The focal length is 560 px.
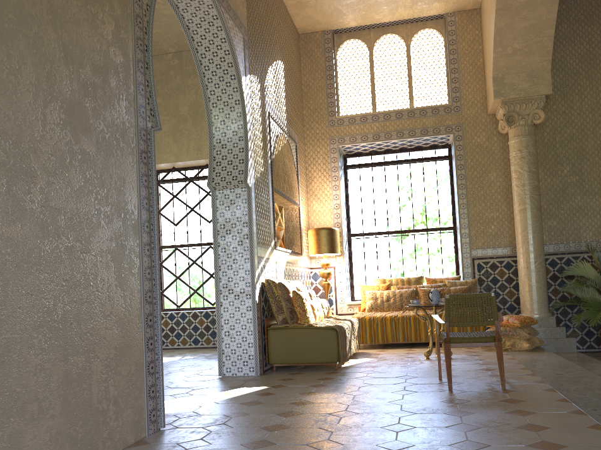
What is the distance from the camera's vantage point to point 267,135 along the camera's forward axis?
1075cm

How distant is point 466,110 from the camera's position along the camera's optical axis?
13659 millimetres

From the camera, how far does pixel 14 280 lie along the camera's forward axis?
3.78m

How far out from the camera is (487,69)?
13.3 m

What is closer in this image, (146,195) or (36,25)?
(36,25)

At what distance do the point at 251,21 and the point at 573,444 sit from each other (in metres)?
8.60

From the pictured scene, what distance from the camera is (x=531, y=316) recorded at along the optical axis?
1193cm

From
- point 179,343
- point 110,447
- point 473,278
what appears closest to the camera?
point 110,447

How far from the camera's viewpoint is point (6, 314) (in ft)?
12.1

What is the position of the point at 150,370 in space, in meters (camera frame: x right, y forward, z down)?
(-1.49, 5.48, 1.45)

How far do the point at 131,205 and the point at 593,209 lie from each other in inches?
438

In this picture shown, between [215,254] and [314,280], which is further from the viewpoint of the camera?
[314,280]

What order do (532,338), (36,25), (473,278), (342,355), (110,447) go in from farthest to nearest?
1. (473,278)
2. (532,338)
3. (342,355)
4. (110,447)
5. (36,25)

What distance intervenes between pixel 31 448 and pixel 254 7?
879 cm

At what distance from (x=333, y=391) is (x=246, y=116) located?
4710 millimetres

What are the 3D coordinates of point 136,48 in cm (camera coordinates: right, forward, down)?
(-166, 582, -179)

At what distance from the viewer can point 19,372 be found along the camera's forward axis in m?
3.73

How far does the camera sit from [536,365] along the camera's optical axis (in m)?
8.63

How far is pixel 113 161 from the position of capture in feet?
17.0

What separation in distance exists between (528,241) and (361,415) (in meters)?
7.88

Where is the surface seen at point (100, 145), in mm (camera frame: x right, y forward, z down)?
(-1759, 4997, -699)

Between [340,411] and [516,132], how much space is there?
29.1ft

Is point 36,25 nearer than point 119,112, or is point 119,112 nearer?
point 36,25
